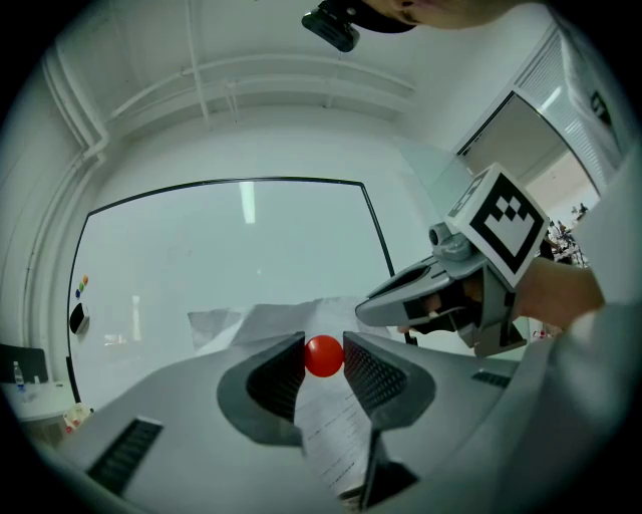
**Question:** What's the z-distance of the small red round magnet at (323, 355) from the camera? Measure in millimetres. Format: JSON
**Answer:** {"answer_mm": 99}

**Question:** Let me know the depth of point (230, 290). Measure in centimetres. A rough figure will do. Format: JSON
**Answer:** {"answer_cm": 31}

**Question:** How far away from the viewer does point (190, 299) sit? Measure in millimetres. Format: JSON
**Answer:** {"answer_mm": 273}

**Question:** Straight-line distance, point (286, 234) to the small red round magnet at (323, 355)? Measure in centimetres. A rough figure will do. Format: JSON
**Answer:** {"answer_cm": 32}

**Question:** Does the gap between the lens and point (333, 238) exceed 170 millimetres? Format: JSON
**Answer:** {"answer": true}

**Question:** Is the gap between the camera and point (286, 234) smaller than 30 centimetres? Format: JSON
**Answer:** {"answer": false}

